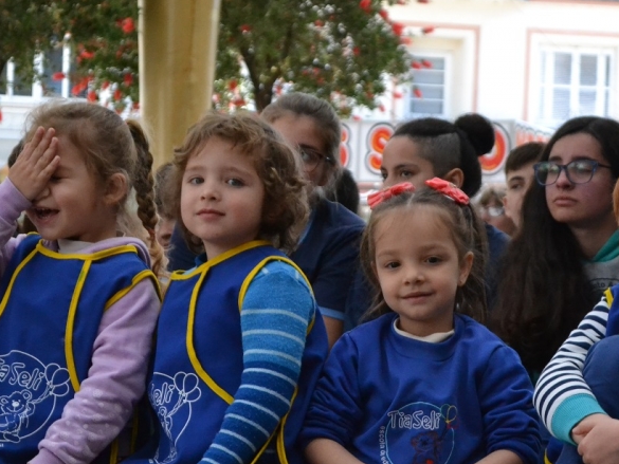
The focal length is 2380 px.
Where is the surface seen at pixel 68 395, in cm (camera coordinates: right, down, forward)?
(-60, 41, 588)

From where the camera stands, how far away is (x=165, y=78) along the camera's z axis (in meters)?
12.2

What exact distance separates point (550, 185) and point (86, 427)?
81.8 inches

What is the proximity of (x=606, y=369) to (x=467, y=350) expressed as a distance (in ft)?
2.25

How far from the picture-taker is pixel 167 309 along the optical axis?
236 inches

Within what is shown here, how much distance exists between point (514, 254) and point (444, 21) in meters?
34.1

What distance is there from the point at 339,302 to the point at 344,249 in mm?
180

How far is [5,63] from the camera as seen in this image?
65.7ft

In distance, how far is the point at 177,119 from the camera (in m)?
12.0

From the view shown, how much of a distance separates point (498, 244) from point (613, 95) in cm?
3369

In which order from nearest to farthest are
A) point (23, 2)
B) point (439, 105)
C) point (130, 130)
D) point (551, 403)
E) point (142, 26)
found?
point (551, 403), point (130, 130), point (142, 26), point (23, 2), point (439, 105)

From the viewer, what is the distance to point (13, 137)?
35.5 metres

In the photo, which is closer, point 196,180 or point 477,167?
point 196,180

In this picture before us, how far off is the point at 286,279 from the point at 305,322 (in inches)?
4.6

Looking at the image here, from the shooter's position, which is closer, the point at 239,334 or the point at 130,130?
the point at 239,334

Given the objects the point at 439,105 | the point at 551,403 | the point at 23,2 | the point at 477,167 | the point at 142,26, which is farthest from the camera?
the point at 439,105

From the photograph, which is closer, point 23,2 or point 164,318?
point 164,318

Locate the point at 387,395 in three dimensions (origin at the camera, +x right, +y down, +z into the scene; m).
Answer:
(0.20, 0.41, 5.94)

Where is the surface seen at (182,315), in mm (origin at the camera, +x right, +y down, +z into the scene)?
(-316, 208, 5909)

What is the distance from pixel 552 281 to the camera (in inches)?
275

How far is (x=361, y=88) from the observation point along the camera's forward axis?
23.5 meters

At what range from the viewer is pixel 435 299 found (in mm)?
6100

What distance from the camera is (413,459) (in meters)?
5.83
